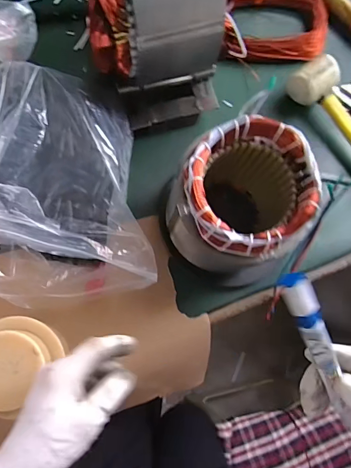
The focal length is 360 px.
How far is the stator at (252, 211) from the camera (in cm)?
44.4
